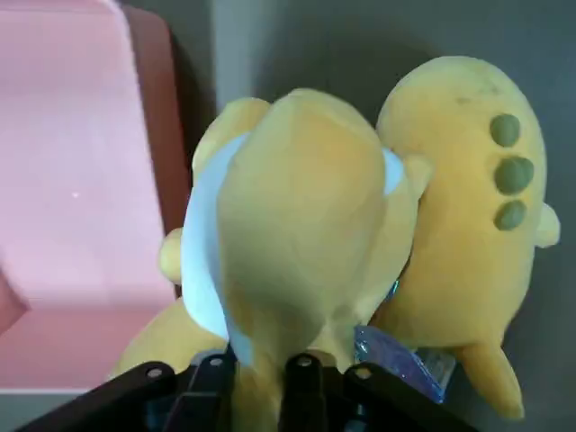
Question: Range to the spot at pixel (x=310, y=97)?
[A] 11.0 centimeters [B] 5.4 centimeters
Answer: A

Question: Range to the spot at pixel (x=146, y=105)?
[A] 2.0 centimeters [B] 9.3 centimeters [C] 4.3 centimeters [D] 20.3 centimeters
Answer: D

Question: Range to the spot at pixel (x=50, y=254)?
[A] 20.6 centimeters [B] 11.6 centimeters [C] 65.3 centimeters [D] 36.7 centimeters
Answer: D

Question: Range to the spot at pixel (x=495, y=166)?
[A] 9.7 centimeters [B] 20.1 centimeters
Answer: B

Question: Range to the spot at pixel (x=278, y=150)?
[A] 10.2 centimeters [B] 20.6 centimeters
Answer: A

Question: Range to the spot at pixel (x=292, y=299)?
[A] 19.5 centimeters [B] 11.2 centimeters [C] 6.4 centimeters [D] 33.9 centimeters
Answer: B

